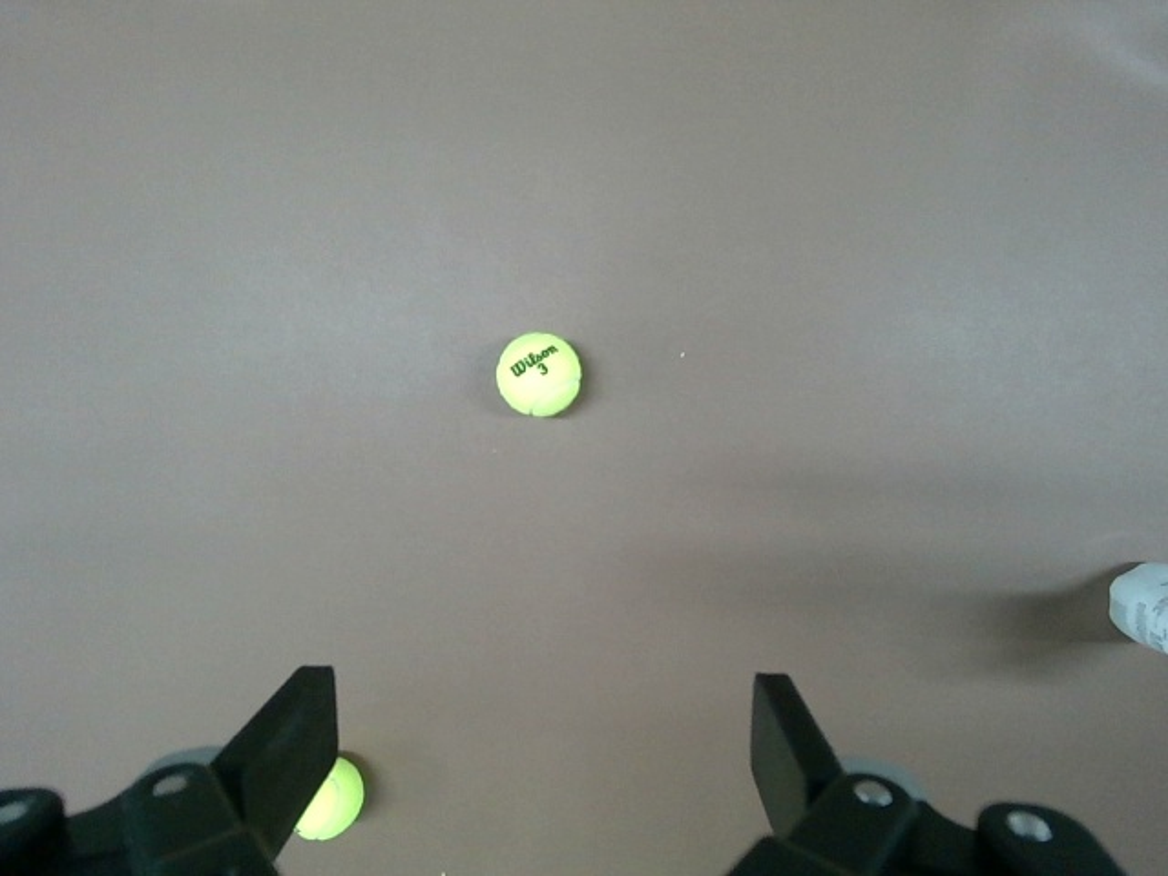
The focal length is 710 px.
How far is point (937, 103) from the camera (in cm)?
58.9
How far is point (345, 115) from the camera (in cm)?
60.6
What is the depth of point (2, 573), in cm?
64.7
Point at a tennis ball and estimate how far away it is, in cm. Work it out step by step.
Pixel: (537, 373)
Endpoints: (497, 375), (581, 375)
Apparent size = 581 − 497 = 84 px
Actual size ≈ 6.7 cm
Depth = focal length × actual size / apparent size = 710 × 6.7 / 84 = 56.6 cm
